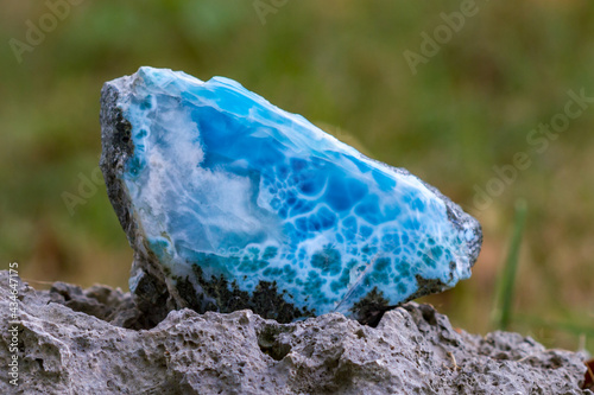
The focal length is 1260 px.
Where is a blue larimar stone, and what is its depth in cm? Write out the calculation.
Pixel: (265, 206)
Endpoints: (105, 150), (465, 278)
Size in the image = √((465 − 105)² + (278 − 150)²) = 382 px
Physical size ≈ 7.6 cm
Distance = focal length × physical size ÷ size in the image = 1260 × 7.6 ÷ 382 = 25.1 cm
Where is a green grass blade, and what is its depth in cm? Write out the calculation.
Pixel: (510, 269)
Endpoints: (500, 329), (522, 201)
Size in the image = √((522 − 500)² + (329 − 201)²) = 130 px
Physical size ≈ 3.7 cm
Distance = focal length × physical size ÷ size in the image = 1260 × 3.7 ÷ 130 = 35.9 cm
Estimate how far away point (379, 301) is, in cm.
25.5
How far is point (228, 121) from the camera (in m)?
0.251
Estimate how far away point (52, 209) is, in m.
0.475
